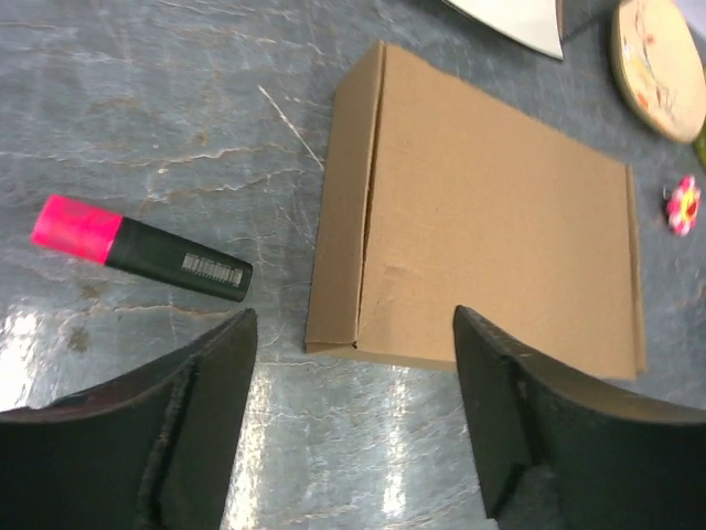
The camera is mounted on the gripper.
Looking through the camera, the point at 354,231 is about 0.238m away.
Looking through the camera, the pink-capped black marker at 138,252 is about 0.218m away.
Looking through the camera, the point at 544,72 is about 0.437m away.
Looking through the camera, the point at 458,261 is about 0.260m away.
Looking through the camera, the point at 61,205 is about 0.204m away.
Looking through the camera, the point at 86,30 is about 0.235m away.
